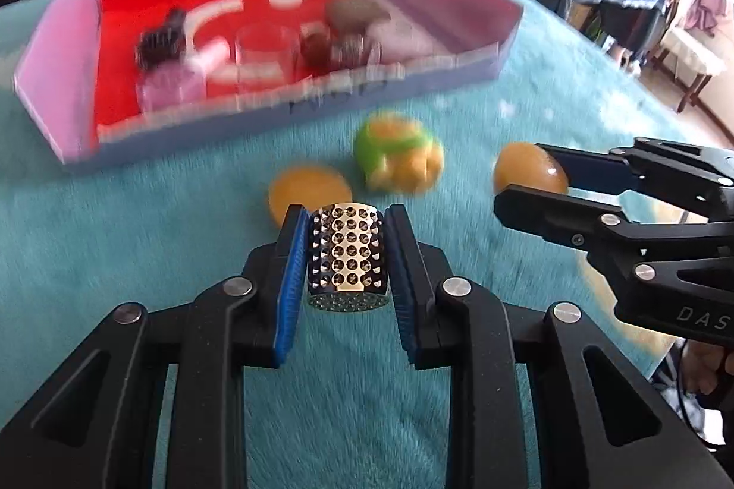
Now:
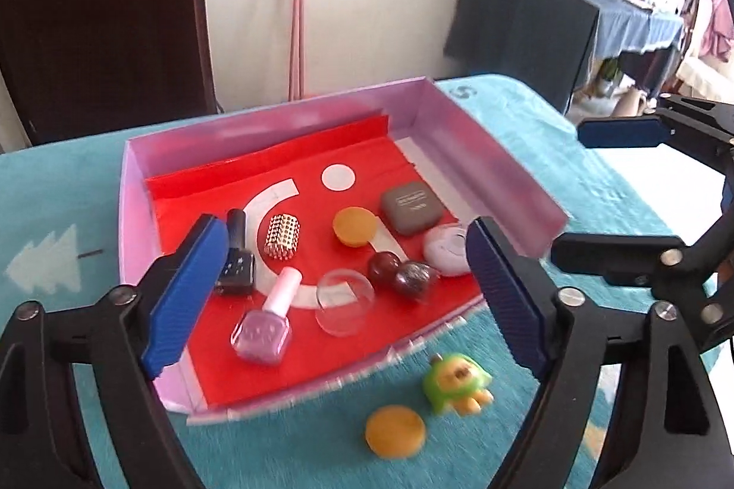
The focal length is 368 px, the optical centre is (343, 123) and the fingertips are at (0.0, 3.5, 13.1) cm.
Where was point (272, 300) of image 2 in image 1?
[191, 58]
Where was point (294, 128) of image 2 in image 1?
out of view
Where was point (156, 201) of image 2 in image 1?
[105, 12]
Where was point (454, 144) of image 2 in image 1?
out of view
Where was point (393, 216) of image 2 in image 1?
[334, 16]
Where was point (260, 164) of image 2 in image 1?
out of view
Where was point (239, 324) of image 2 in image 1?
[150, 77]
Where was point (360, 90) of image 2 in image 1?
out of view
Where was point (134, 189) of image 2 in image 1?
out of view
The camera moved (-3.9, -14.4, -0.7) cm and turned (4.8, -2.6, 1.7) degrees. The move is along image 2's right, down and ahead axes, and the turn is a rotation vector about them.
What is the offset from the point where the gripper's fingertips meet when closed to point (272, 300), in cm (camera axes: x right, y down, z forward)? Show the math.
Match in image 1: (191, 58)
Lens distortion: too large to triangulate
Depth by eye ≈ 23.4 cm
Right of the camera ≈ -5.0 cm
Down from the camera ≈ 12.5 cm
From the fingertips = (right, down, depth) - fingertips = (-5.0, 12.5, 23.4) - (0.0, 3.5, 13.1) = (-5.0, 9.0, 10.3) cm
Between the fingers? no
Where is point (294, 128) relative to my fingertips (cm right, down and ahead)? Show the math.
Match in image 1: out of view, so can't triangulate
Depth by eye ≈ 35.2 cm
Right of the camera = (x - centre x) × depth / focal length = (294 - 343) × 35.2 / 368 = -4.7 cm
Down from the camera = (y - centre y) × depth / focal length = (128 - 123) × 35.2 / 368 = 0.5 cm
From the fingertips = (right, down, depth) - fingertips = (-4.7, 0.5, 35.2) - (0.0, 3.5, 13.1) = (-4.7, -3.0, 22.1) cm
Between the fingers? no
